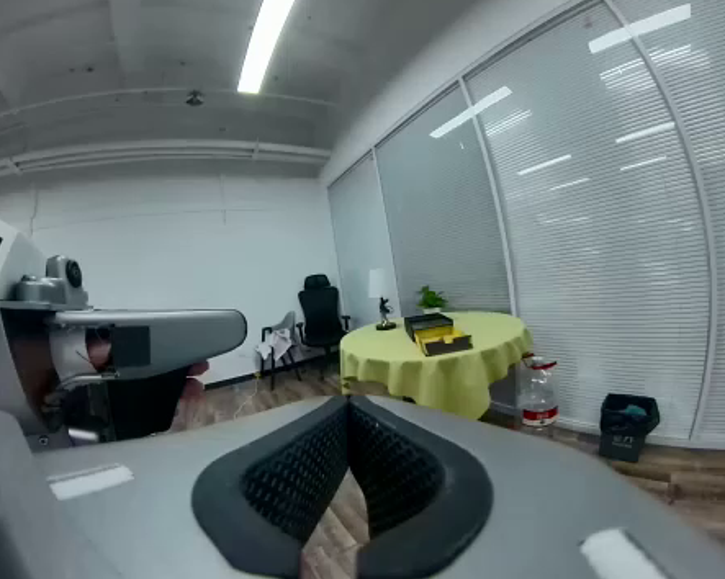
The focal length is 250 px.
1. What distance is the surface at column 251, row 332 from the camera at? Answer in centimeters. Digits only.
285.4
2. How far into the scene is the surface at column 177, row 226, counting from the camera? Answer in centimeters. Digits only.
243.9
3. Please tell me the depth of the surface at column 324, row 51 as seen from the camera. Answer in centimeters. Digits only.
199.9
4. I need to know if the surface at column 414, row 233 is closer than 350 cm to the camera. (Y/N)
Y
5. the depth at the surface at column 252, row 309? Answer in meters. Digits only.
2.876
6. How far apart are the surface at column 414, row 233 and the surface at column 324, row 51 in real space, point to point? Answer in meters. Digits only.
2.278
